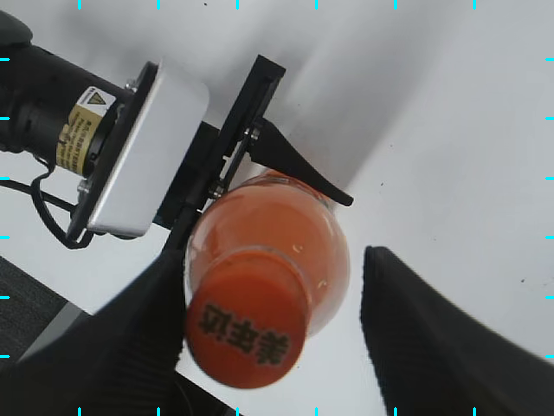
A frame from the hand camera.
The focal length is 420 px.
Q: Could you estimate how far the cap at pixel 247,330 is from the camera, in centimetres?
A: 10.2
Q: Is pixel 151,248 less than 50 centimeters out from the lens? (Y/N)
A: Y.
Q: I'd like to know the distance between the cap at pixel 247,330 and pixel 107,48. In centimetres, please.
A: 30.5
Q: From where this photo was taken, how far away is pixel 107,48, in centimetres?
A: 33.7
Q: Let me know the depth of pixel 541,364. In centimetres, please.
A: 6.8
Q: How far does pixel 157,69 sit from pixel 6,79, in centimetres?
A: 10.0
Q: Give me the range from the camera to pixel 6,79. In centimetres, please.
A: 21.7
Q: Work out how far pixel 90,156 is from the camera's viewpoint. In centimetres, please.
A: 23.2
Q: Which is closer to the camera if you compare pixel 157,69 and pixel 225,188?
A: pixel 157,69
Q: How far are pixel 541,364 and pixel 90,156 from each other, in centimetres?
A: 22.4
